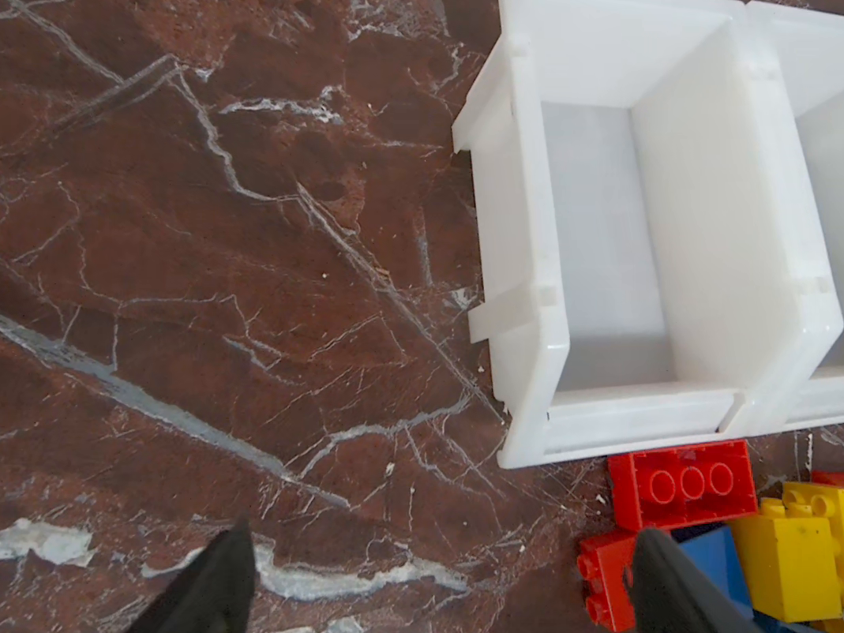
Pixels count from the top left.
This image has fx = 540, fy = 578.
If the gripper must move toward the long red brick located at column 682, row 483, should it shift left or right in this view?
Right
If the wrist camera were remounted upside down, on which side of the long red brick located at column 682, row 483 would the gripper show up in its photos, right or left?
Right
